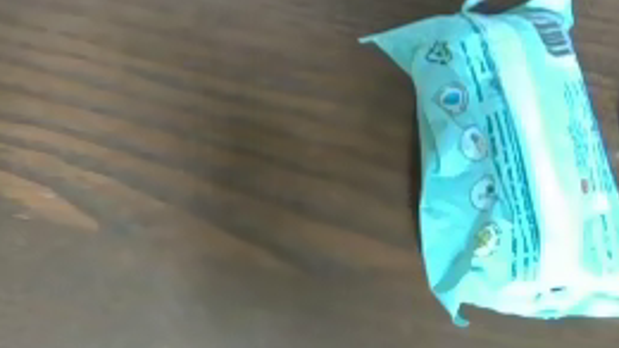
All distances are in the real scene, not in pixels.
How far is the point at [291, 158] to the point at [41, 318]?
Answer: 11 cm.
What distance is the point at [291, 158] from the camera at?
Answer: 30 cm.
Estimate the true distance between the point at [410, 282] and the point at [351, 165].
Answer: 5 cm.
